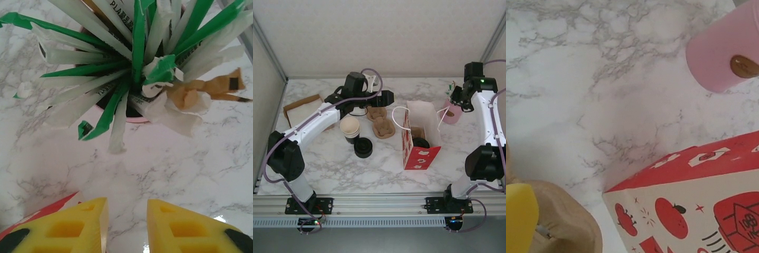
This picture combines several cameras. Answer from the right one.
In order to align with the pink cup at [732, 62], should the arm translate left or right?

It's right for the pink cup at [732, 62].

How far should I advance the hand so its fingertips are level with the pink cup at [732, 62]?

Approx. 13.2in.

